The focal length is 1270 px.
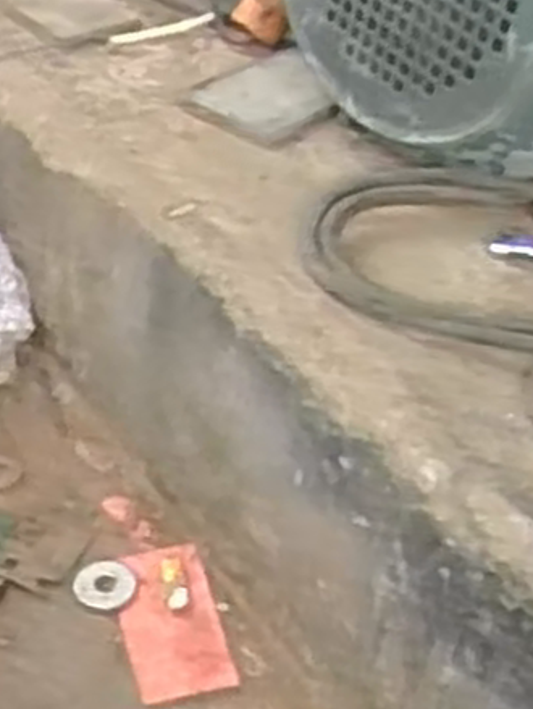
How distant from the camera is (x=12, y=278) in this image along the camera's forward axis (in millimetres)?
770

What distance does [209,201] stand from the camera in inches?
25.45

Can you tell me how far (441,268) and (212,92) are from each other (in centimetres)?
19.7

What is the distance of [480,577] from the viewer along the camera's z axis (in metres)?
0.493

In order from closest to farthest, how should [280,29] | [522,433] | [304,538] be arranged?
[522,433] < [304,538] < [280,29]

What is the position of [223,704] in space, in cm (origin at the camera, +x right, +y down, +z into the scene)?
(-2.1, 16.3, 61.6)

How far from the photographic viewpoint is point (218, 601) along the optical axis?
2.192 feet

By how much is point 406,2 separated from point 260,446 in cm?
23.2

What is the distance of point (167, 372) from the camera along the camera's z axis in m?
0.680

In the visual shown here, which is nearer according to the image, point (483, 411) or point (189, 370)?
point (483, 411)

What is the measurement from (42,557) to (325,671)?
161 millimetres

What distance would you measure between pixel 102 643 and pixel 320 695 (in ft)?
0.360

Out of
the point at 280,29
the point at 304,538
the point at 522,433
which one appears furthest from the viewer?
the point at 280,29

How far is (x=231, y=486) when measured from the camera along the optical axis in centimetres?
64.4

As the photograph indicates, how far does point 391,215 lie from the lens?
0.650 meters

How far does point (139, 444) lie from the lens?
0.722 metres

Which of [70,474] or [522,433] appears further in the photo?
[70,474]

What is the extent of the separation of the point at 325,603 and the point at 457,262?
0.174m

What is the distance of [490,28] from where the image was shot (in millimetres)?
592

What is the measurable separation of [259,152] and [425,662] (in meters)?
0.291

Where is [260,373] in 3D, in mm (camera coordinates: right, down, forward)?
(-3, 9, 589)

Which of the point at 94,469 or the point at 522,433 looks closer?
the point at 522,433

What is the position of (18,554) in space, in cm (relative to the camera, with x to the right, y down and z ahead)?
(-12.9, 10.4, 67.1)
